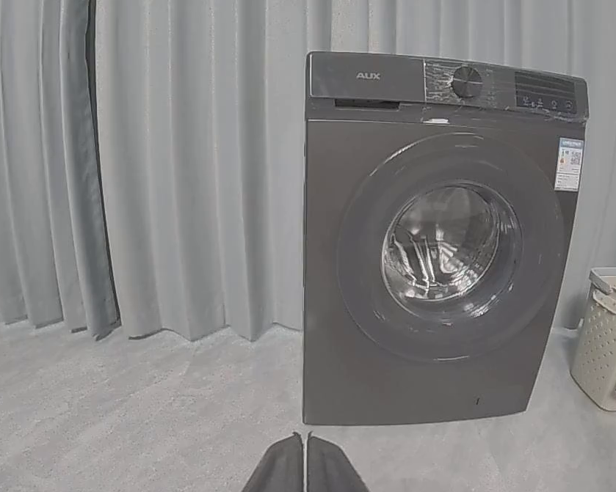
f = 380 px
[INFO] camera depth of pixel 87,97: 106.0 cm
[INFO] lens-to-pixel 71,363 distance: 109.7 cm
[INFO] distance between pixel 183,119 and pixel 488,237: 89.7 cm
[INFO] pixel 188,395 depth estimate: 100.1 cm
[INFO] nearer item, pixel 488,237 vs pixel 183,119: Pixel 488,237
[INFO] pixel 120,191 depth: 110.9 cm
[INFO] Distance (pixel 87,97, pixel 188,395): 97.1 cm
